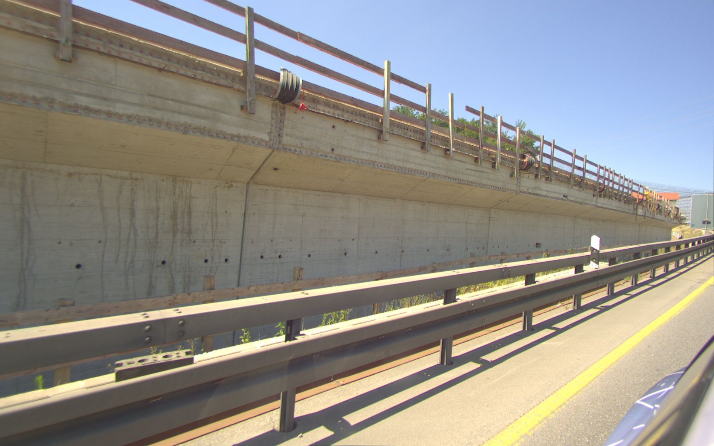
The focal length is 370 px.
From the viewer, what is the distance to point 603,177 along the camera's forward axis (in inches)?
786

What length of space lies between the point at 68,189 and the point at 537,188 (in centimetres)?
1460

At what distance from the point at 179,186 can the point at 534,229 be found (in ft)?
50.5

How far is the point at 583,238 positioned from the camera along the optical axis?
21786mm

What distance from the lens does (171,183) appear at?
657 cm

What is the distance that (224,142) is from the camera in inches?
244

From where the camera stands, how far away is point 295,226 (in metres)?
8.33

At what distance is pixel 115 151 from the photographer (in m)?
5.63

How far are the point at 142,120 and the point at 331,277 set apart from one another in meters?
5.25

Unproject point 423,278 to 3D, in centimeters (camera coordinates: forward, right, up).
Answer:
(1144, 219, -178)

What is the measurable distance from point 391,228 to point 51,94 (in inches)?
306

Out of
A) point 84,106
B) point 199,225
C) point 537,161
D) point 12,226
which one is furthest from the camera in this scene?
point 537,161

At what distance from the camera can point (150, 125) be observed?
541cm

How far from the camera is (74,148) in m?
5.34

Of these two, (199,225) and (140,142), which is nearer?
(140,142)

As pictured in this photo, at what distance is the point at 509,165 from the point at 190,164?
10.5 meters

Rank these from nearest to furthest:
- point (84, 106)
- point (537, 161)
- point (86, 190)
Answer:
point (84, 106) → point (86, 190) → point (537, 161)

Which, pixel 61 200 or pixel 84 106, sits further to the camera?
pixel 61 200

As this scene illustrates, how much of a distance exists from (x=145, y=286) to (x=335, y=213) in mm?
4364

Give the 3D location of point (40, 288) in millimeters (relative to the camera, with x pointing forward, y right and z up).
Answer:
(5446, -4594, -987)

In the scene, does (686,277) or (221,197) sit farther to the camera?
(686,277)

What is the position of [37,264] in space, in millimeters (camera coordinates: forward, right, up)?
(5405, -4609, -647)

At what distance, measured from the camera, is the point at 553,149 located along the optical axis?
15009mm
